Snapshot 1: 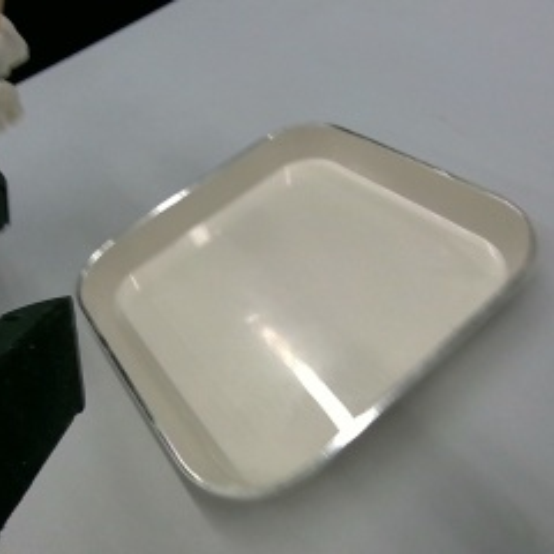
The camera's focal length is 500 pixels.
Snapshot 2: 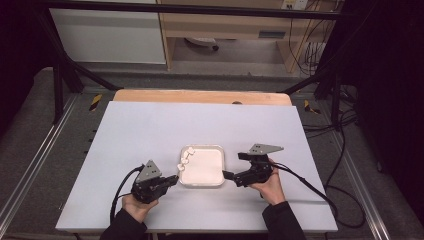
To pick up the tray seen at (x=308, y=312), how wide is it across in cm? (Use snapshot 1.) Looks like 15.0cm.
